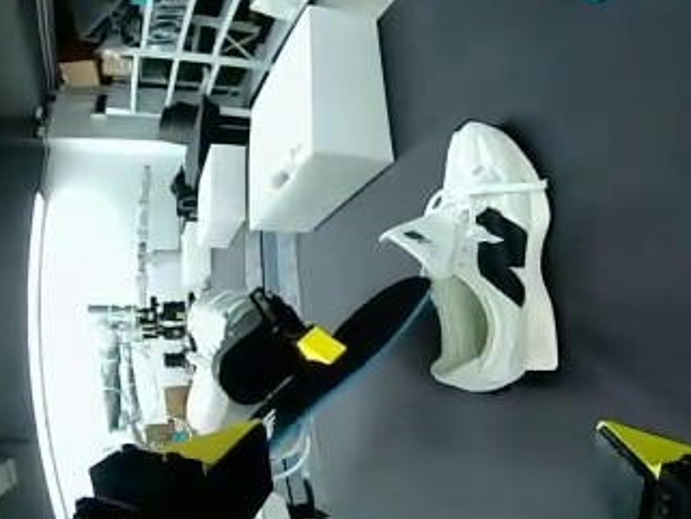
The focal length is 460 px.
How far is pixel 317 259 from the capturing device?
3.255 feet

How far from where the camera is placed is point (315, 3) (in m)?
3.342

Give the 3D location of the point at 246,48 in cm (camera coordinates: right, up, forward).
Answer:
(-109.6, 214.1, 424.2)

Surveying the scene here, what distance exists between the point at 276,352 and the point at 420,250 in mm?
188

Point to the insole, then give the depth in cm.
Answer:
[358,343], 38.4 cm

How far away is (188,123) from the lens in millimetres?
4493

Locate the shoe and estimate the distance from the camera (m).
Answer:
(485, 261), 0.406 m

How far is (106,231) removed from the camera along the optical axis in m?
4.375

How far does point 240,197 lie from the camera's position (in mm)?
1754

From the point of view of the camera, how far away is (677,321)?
0.295 metres

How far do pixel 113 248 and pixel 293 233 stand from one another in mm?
3993

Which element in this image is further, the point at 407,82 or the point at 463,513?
the point at 407,82

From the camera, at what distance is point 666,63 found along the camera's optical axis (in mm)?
293

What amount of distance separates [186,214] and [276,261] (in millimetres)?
2937

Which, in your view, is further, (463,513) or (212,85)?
(212,85)

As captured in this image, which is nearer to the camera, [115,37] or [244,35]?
[115,37]

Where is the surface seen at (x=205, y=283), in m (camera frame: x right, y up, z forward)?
(-0.869, -0.141, 2.701)

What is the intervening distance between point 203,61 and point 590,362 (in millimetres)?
4504

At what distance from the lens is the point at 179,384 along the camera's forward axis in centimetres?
426.1
